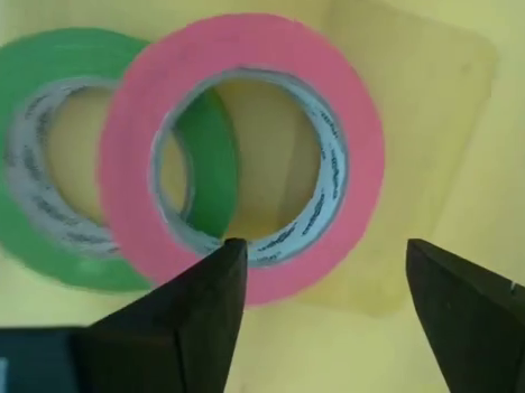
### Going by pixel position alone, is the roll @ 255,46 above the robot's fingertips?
Yes.

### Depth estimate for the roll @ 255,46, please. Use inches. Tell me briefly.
Looks like 5.4 inches.

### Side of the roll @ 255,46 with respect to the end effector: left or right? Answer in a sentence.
Pretty sure it's left.

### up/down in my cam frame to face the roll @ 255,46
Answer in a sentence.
The answer is up.

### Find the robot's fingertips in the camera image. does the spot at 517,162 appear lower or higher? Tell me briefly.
In the camera image, the spot at 517,162 appears higher than the robot's fingertips.

